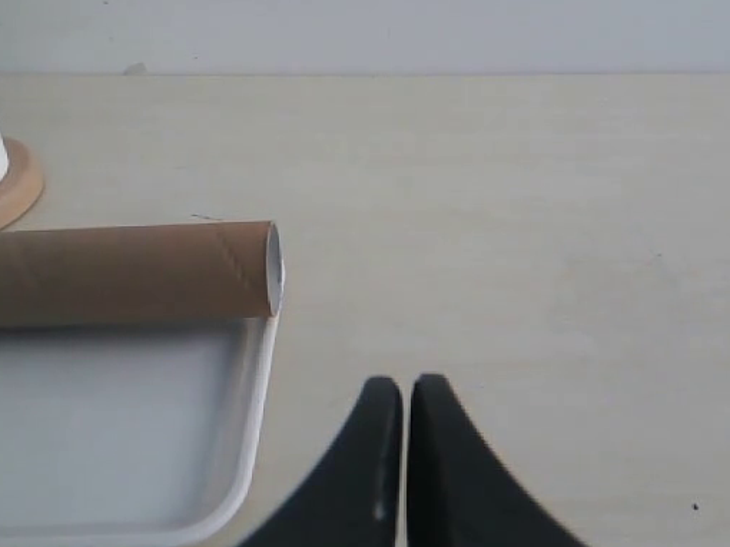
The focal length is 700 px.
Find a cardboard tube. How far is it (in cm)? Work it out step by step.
Position in the image: (165, 274)
Edges: (117, 228), (121, 324)
Span in pixels = √((121 - 117)² + (324 - 228)²) = 96 px
True span ≈ 4.8 cm
Distance = focal length × true span / span in pixels = 700 × 4.8 / 96 = 35.0 cm
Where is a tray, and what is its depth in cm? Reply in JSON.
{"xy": [108, 440], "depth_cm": 32.6}
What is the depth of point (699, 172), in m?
0.527
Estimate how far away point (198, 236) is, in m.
0.351
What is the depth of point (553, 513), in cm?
29.8
